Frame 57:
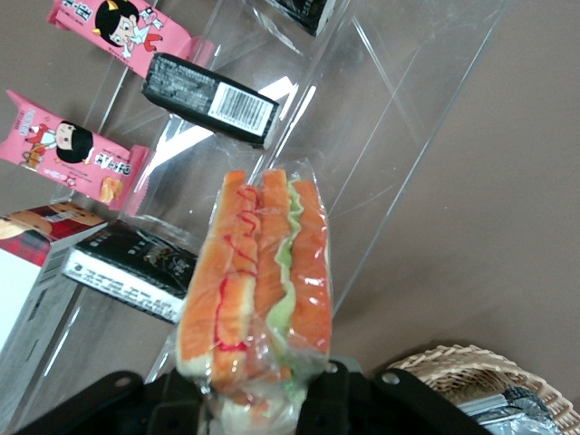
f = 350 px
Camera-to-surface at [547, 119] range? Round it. 0.34 meters.
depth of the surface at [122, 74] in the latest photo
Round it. 0.33 meters.
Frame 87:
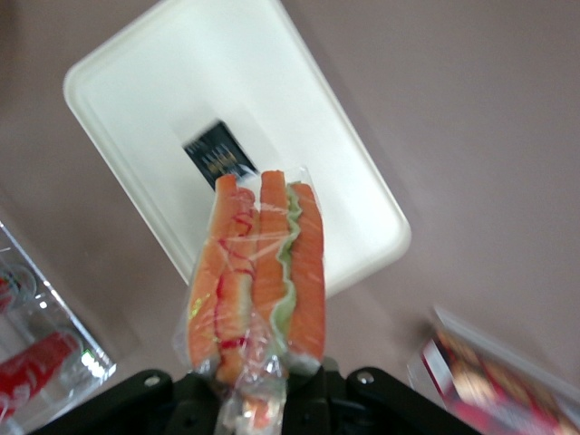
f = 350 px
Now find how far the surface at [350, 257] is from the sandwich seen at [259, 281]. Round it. 0.31 meters.
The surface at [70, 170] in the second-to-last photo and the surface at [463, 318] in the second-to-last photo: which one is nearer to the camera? The surface at [70, 170] in the second-to-last photo.
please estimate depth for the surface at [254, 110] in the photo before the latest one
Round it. 0.20 meters.
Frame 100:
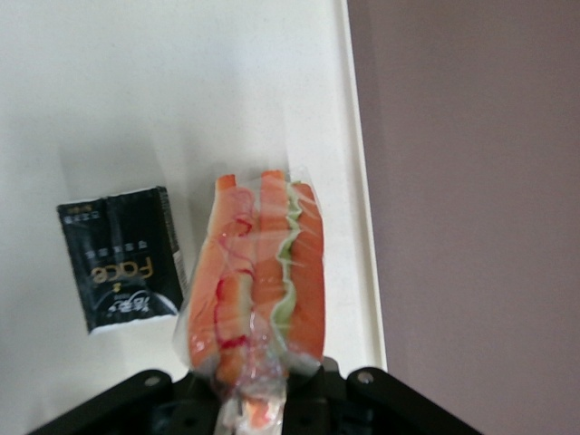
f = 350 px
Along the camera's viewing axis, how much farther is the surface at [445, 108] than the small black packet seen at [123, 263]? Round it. 0.05 meters.
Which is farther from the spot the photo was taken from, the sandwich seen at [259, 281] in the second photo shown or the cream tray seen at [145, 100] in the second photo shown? The cream tray.
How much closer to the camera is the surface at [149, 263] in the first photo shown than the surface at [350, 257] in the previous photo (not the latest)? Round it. 0.20 meters.
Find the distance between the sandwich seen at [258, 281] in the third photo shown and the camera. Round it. 0.12 meters.
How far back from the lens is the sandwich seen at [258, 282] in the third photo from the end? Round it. 0.12 meters.
